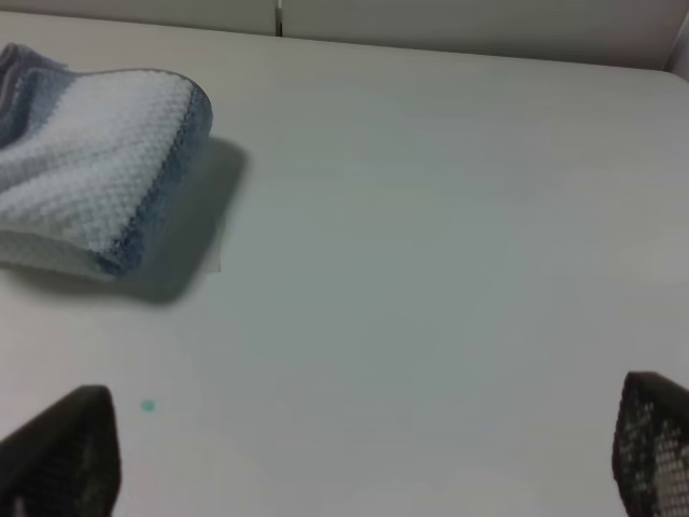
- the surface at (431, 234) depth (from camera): 506 millimetres.
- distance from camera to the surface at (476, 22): 657 millimetres.
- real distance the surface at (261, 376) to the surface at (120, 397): 84 millimetres.
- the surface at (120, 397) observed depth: 396 millimetres.
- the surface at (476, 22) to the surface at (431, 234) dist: 272 millimetres.
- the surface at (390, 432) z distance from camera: 394 millimetres.
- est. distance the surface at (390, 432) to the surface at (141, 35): 478 millimetres.
